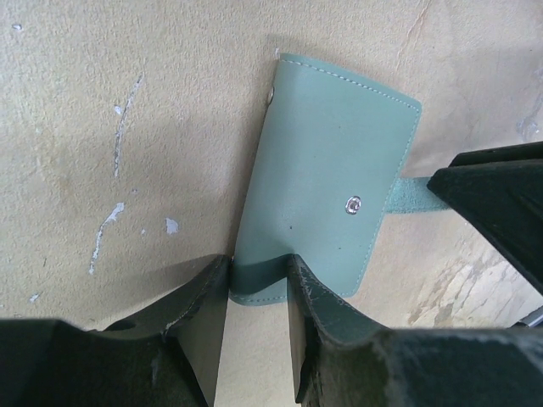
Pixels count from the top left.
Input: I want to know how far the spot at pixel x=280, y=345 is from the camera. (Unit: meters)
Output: ~0.194 m
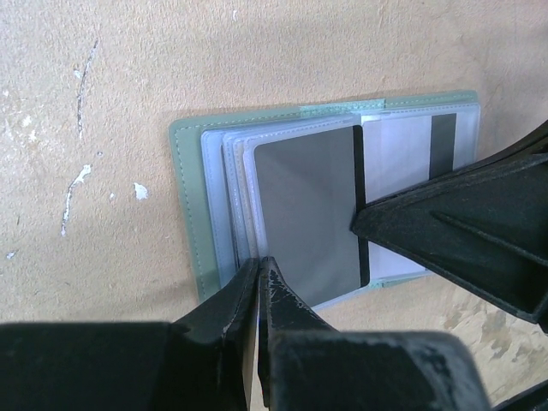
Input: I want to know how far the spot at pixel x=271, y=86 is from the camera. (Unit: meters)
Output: ~0.145 m
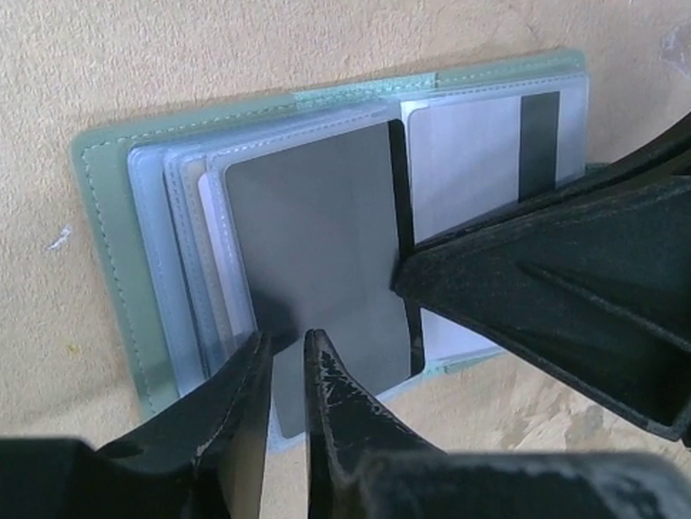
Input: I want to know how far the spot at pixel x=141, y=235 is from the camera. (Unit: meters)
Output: ~0.141 m
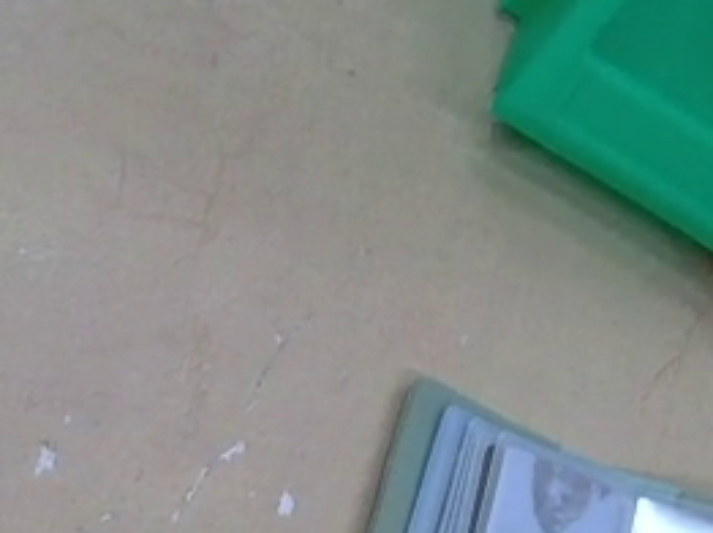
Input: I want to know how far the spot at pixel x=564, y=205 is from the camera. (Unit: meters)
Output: ~0.376 m
